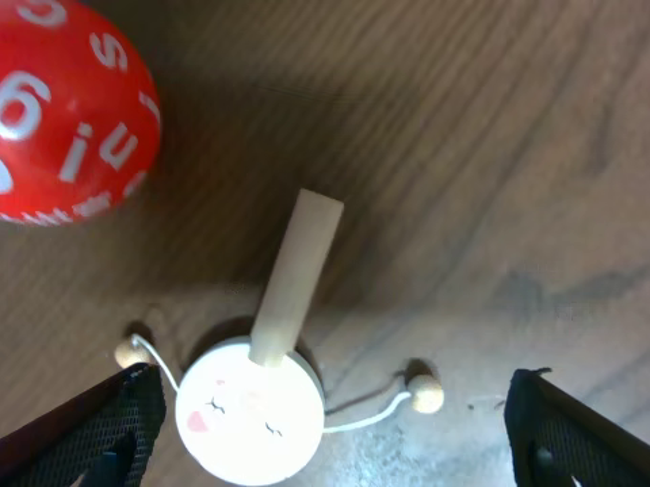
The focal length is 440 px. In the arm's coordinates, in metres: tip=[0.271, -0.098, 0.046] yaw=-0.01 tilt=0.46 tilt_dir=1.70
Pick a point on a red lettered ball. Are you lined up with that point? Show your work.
Red lettered ball: pixel (30, 119)
Going straight down, the gripper lands at: (340, 345)
Offset right in the image ~ -0.069 m
Offset up in the image ~ 0.062 m
Image right, in the arm's axes = (cos(yaw), sin(yaw)) = (cos(-0.01), sin(-0.01)) = (1.000, -0.010)
Image up, in the arm's axes = (-sin(yaw), cos(yaw)) = (0.010, 1.000)
Move = offset right * image right + offset up * image up = -0.069 * (1.000, -0.010) + 0.062 * (0.010, 1.000) = (-0.068, 0.063) m
Target = tip + move = (0.271, -0.098) + (-0.068, 0.063) = (0.203, -0.035) m
Distance to move = sqrt((-0.068)**2 + 0.063**2) = 0.093 m
Lined up (within 0.02 m)? 0.093 >= 0.02, so no
